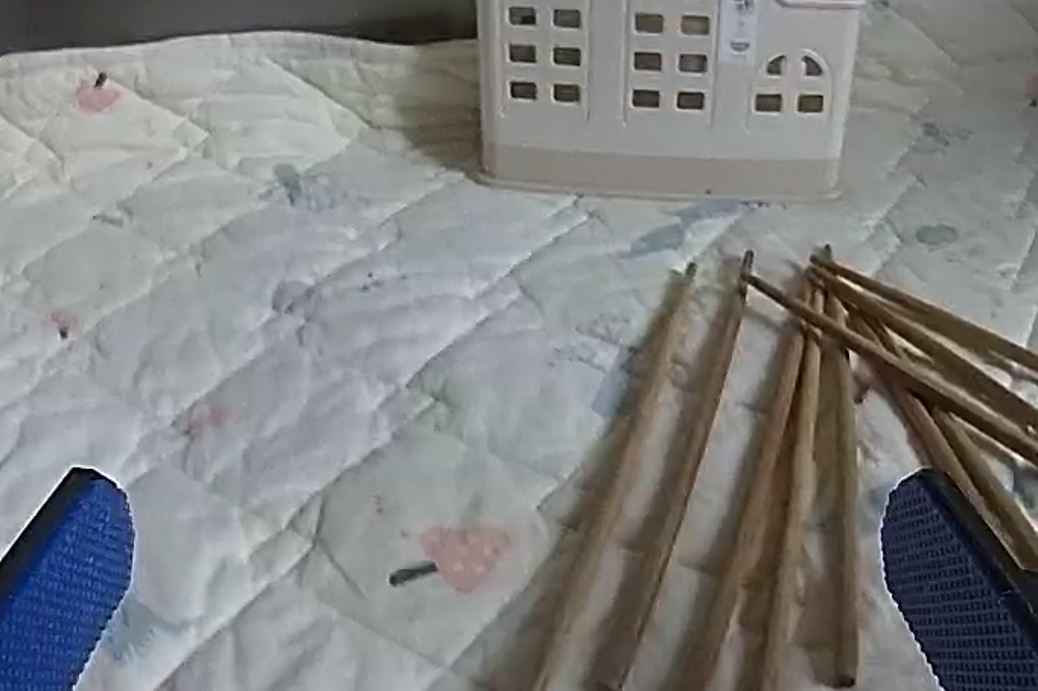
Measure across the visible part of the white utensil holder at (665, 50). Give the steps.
Actual size ≈ 18.7 cm
Edges: (480, 44), (854, 52)
Size in the image = √((854 − 480)² + (52 − 44)²) = 374 px
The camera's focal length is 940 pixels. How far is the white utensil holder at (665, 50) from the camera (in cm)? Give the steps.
Depth = focal length × actual size ÷ size in the image = 940 × 18.7 ÷ 374 = 47.0 cm
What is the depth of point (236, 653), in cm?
23.4
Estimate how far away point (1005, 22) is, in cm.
57.7
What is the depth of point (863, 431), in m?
0.31
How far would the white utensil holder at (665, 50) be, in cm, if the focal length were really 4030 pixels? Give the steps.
Depth = focal length × actual size ÷ size in the image = 4030 × 18.7 ÷ 374 = 201.5 cm
